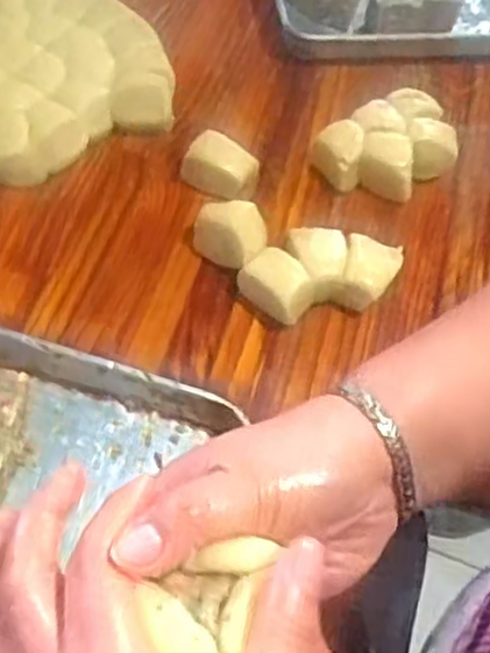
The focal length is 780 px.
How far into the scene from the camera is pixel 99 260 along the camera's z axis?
0.72 metres

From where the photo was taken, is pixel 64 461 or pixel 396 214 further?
pixel 396 214

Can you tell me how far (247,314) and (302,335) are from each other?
5.2 cm

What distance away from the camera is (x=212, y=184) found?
77.0 cm

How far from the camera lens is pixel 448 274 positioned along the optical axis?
75.1cm

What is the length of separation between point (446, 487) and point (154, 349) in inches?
14.47

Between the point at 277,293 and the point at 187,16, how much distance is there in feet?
1.37

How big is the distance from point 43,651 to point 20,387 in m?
0.37

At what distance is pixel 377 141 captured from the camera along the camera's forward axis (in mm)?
769

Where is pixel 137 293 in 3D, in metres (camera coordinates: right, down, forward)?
(-0.098, -0.031, 0.701)

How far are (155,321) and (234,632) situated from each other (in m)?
0.43

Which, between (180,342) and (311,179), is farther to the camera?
(311,179)

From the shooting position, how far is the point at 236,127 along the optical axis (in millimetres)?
834

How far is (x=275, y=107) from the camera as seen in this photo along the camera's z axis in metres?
0.86

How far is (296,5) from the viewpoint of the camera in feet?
2.99

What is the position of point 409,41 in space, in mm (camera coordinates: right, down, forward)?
(191, -331, 875)

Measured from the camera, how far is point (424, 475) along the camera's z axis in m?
0.34

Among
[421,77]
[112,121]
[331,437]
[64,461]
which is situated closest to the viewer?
[331,437]

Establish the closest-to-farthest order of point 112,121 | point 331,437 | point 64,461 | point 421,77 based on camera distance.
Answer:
point 331,437 → point 64,461 → point 112,121 → point 421,77

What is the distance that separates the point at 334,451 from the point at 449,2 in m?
0.78

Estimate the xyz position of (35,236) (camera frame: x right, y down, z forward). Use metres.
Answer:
(-0.198, -0.085, 0.717)

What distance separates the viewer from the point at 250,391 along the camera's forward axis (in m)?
0.67
